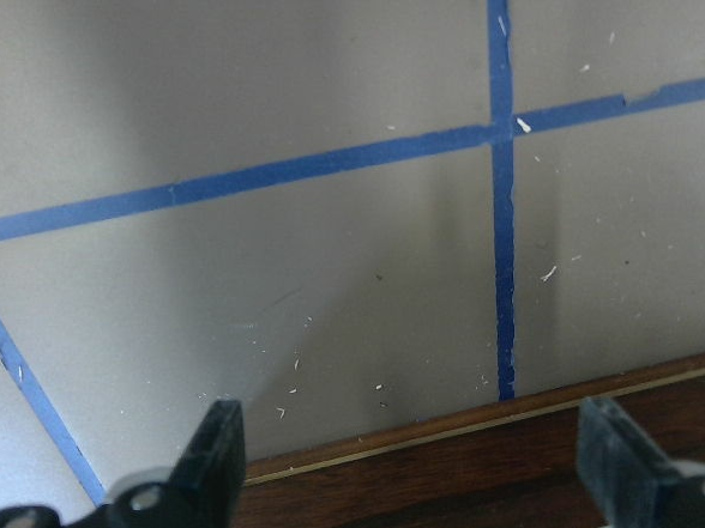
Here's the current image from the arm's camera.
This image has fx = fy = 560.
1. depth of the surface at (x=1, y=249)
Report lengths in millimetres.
241 mm
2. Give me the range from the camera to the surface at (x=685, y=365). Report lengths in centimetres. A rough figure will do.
31 cm
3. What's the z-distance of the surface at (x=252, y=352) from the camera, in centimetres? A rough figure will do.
28 cm
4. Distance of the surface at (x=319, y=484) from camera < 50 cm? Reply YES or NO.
YES
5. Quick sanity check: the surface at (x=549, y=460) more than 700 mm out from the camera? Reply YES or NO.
NO
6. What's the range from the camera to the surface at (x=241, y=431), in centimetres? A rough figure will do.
15 cm
